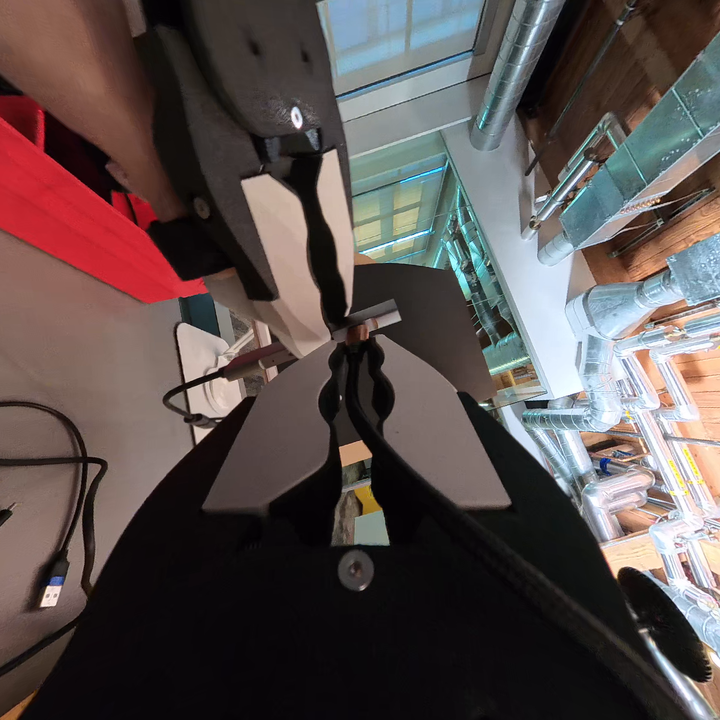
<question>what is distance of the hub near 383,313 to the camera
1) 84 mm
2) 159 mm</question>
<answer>2)</answer>
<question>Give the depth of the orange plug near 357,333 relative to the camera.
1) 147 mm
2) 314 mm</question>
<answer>1)</answer>
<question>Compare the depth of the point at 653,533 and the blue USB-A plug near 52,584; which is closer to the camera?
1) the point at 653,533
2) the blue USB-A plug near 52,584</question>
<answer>2)</answer>
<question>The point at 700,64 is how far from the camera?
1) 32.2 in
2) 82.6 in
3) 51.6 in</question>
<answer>3)</answer>
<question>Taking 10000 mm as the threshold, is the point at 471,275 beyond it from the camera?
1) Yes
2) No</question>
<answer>2)</answer>
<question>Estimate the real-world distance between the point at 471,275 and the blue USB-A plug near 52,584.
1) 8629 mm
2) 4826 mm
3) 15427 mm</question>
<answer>2)</answer>
